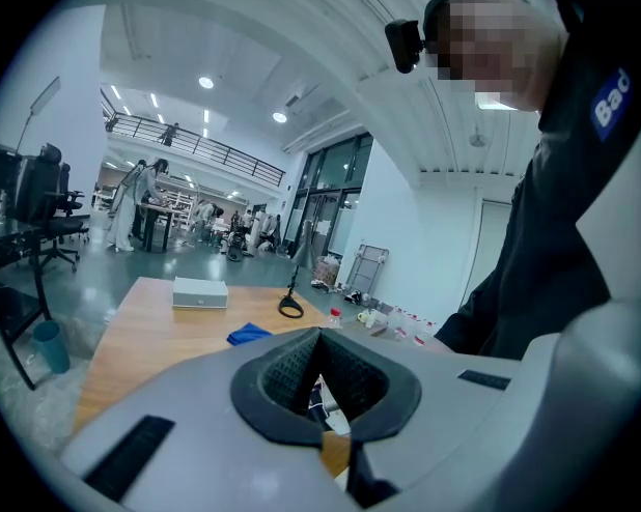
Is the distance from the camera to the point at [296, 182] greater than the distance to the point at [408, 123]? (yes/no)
yes
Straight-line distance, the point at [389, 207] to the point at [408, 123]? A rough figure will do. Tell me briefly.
It comes to 5 ft.
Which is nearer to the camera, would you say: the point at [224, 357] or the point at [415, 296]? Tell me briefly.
It's the point at [224, 357].
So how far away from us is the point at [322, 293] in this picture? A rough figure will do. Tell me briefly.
That's 9 ft.
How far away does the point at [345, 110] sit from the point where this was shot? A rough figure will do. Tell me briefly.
Looks like 10 ft.
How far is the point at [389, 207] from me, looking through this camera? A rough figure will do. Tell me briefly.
It's roughly 9 ft from the lens.
